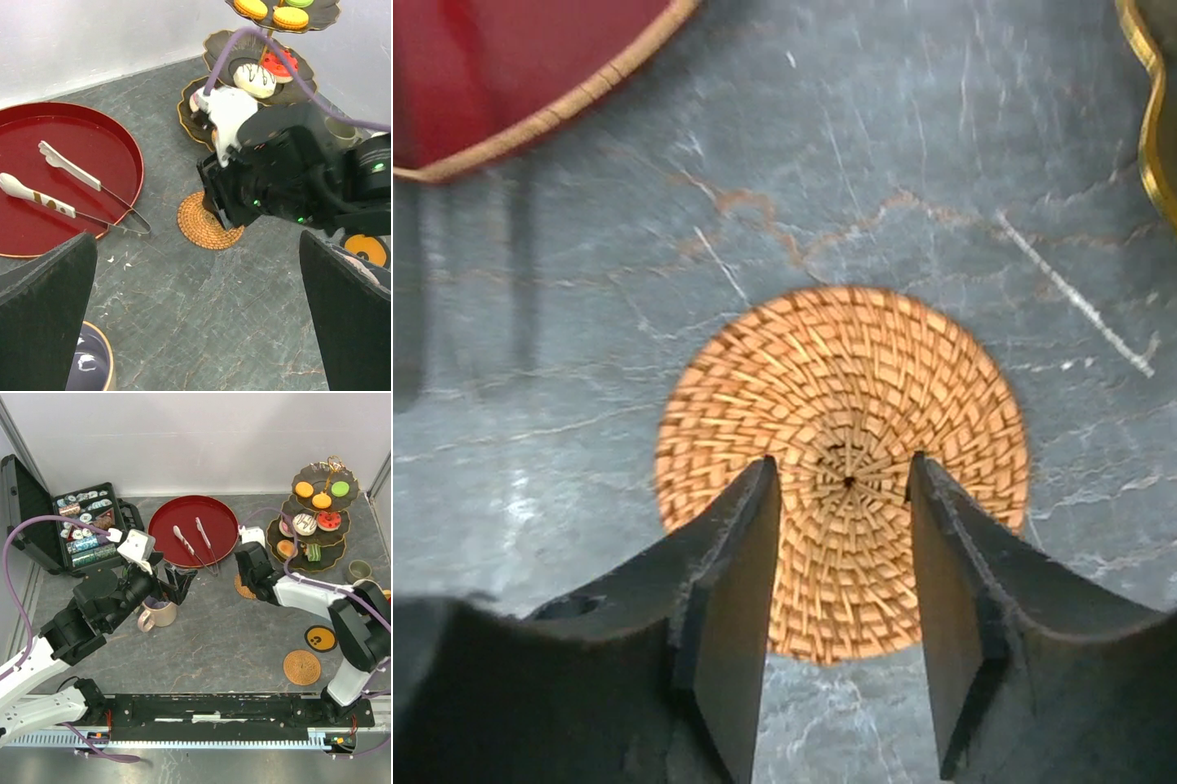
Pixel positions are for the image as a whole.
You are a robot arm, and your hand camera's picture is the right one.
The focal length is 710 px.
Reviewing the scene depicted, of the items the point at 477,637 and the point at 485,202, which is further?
the point at 485,202

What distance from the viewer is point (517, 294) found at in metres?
0.204

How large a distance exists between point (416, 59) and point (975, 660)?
210 millimetres

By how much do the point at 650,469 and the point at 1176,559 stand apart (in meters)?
0.162

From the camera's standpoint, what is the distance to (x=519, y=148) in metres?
0.204

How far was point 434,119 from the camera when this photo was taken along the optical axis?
20.0 cm

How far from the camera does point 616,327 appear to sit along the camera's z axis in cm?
20.5

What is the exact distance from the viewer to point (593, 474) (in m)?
0.204

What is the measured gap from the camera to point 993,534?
0.324 ft

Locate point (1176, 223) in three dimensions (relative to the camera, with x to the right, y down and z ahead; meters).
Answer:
(0.099, -0.043, 0.170)

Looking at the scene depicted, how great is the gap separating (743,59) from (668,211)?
0.050m

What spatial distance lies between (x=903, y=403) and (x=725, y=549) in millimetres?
118

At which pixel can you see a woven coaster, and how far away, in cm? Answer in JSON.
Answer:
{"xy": [841, 409], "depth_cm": 20.4}

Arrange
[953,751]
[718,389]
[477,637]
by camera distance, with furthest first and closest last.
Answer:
[718,389]
[953,751]
[477,637]

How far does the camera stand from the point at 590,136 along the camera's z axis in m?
0.205

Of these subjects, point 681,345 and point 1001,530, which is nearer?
point 1001,530

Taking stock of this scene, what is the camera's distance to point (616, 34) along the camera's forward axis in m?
0.201

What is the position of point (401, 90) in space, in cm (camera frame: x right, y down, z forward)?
(-10.3, -8.1, 20.0)
